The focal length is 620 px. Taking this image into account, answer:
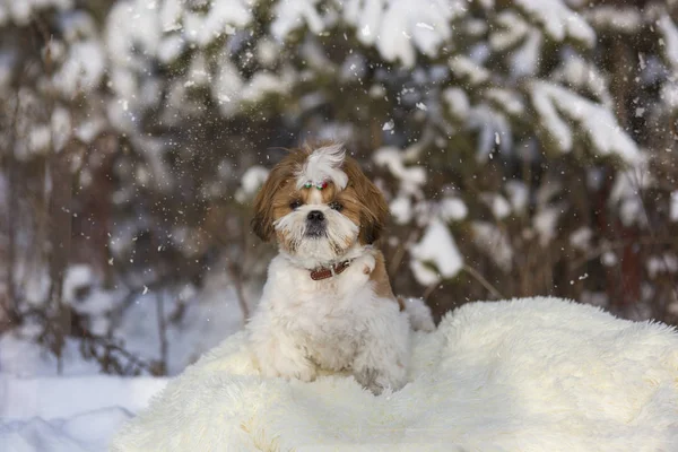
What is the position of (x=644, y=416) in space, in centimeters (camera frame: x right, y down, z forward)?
(98, 61, 199)

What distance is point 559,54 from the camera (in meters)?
3.65

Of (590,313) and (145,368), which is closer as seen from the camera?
(590,313)

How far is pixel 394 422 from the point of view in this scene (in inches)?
79.4

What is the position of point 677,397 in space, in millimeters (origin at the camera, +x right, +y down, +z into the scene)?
(1105, 559, 2029)

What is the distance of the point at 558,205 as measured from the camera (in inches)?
146

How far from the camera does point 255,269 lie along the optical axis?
3684 millimetres

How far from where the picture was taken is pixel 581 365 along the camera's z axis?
223cm

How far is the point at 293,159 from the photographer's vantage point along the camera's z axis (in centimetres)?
248

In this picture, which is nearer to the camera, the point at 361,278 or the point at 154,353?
the point at 361,278

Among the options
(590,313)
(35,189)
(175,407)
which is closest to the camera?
(175,407)

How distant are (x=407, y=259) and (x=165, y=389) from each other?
5.43ft

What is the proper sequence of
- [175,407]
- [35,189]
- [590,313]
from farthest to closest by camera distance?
[35,189] → [590,313] → [175,407]

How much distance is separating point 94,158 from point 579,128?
283 cm

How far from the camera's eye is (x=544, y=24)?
364cm

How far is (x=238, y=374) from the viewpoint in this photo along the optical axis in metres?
2.44

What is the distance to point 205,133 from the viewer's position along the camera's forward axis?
362 centimetres

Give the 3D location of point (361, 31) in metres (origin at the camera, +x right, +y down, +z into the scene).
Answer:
(0.13, -1.13, 3.59)

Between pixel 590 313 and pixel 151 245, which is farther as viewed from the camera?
pixel 151 245

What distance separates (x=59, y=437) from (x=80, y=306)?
995mm

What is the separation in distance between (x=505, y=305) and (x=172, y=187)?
1981mm

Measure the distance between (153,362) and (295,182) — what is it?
6.04 feet

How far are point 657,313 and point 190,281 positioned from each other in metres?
2.79
